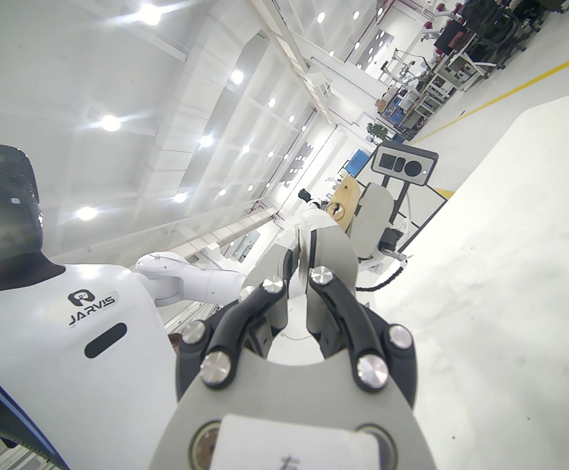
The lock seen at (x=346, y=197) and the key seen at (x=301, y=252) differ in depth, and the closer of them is the key.
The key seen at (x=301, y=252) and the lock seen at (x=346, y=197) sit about 8 cm from each other.
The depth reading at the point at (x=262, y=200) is 697 cm.
